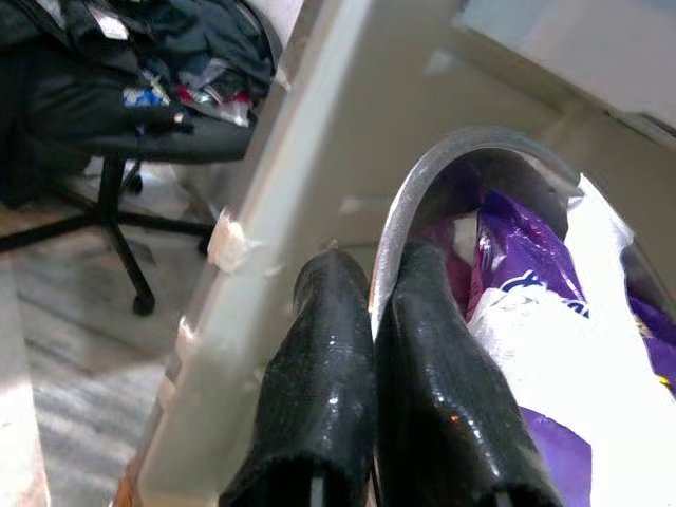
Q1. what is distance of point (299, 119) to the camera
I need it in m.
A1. 0.272 m

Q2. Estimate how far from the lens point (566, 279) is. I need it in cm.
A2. 12.1 cm

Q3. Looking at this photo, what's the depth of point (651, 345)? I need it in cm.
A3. 14.5 cm

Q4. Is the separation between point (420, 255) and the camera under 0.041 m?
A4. no

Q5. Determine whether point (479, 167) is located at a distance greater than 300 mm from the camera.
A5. no

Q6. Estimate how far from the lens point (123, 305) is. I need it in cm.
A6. 101.7 cm

